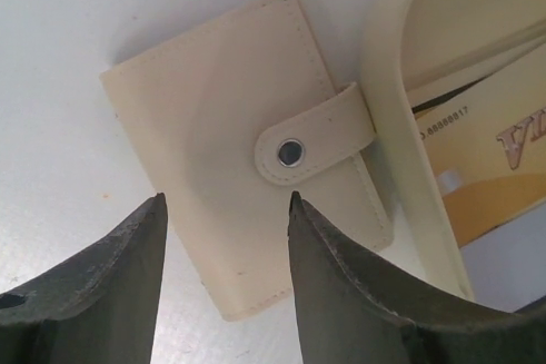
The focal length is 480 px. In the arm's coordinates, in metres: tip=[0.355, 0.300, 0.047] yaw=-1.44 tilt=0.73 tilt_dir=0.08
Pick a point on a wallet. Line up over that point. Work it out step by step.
Wallet: at (246, 129)
Spot straight below the gripper: (223, 188)
Error right in the image ~ 0.008 m
Error up in the image ~ 0.021 m
Image right, in the arm's axes = (cos(yaw), sin(yaw)) = (cos(-1.44), sin(-1.44)) = (0.130, -0.991)
Image up, in the arm's axes = (-sin(yaw), cos(yaw)) = (0.991, 0.130)
Move = error right * image right + error up * image up = 0.008 * (0.130, -0.991) + 0.021 * (0.991, 0.130) = (0.022, -0.005) m
Target = tip + move = (0.355, 0.300) + (0.022, -0.005) = (0.377, 0.295) m
Distance to move = sqrt(0.022**2 + (-0.005)**2) = 0.023 m
Already lined up (within 0.02 m)? 0.023 >= 0.02, so no
